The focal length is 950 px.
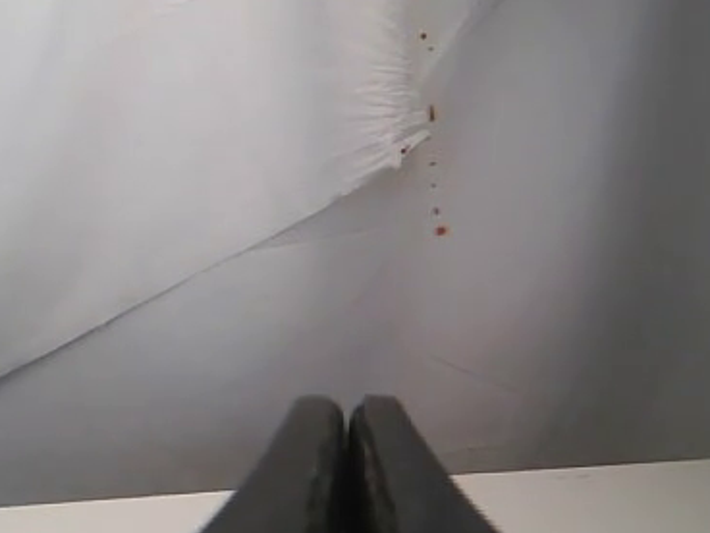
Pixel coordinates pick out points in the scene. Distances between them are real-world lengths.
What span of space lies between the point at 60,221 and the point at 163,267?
0.102 meters

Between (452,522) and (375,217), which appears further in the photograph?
(375,217)

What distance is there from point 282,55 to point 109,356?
0.343 metres

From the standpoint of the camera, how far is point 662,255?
36.44 inches

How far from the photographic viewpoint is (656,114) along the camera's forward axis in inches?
34.98

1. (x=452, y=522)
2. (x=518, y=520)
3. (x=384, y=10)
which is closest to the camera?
(x=452, y=522)

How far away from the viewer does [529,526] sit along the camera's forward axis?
63.9 centimetres

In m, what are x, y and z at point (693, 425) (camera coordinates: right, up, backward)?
(0.339, -0.159, -0.971)

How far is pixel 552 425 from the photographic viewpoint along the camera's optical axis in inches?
37.96

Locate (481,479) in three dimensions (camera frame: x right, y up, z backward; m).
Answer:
(0.093, -0.157, -0.709)

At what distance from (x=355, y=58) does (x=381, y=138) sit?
0.075 meters

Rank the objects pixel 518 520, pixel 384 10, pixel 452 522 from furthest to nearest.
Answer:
pixel 384 10
pixel 518 520
pixel 452 522

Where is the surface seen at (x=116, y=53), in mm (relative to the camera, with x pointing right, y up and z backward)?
(-207, 186, -821)

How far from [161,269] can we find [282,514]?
2.729 feet

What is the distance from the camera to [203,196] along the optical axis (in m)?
0.878

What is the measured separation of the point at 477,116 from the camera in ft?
2.880

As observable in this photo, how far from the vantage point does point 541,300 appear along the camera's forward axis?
931 millimetres

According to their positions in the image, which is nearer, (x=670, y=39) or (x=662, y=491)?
(x=662, y=491)

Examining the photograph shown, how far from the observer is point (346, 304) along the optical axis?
92.2cm

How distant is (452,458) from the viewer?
0.967m

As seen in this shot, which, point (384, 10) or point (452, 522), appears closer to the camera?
point (452, 522)

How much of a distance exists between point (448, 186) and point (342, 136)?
11.3cm

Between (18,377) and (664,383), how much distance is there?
640 millimetres
